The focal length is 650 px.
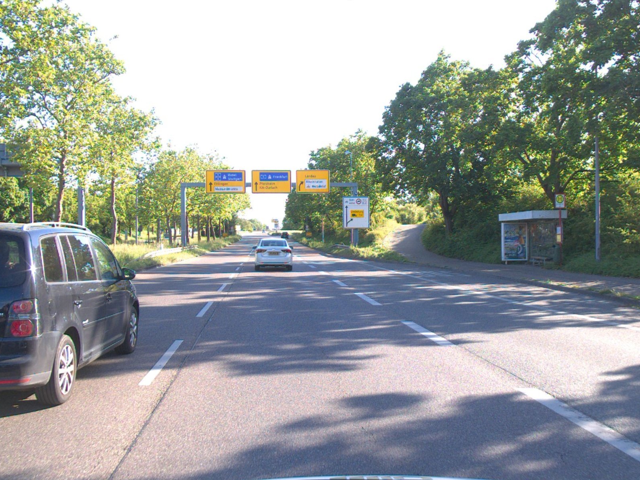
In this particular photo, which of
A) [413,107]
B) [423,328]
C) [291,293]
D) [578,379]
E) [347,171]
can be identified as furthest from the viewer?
[347,171]

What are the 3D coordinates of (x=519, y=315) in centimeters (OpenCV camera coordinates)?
(397, 142, 1270)

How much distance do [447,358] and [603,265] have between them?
17.7m

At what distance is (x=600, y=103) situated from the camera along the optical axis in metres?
22.4

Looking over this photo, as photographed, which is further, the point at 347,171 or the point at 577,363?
the point at 347,171

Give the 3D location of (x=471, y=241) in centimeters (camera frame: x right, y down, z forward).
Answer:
(917, 9, 3866)

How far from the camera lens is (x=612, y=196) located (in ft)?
90.0

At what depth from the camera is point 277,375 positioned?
23.3 feet

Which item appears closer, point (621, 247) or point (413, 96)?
point (621, 247)

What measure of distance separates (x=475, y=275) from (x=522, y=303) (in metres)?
10.8

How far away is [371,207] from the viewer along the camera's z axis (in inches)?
2596

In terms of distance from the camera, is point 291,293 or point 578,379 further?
point 291,293

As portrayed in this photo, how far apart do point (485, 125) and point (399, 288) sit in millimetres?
12819

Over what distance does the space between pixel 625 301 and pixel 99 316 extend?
12.9 m

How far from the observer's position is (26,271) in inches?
211

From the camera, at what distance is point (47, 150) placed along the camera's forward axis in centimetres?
2810

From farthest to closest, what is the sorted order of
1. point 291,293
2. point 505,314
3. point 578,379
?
point 291,293, point 505,314, point 578,379

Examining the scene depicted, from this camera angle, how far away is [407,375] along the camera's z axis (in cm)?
709

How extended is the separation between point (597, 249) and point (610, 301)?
31.1 ft

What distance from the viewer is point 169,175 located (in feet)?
204

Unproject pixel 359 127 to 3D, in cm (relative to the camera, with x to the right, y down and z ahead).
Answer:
(388, -1043, 6288)

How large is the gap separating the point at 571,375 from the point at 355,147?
57.3 m

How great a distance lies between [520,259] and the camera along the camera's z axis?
3320 cm
